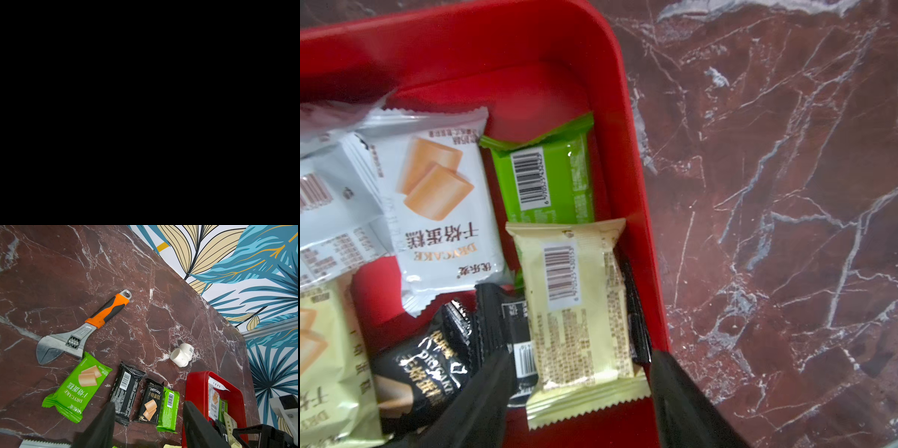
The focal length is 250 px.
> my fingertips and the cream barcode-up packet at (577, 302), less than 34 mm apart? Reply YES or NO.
YES.
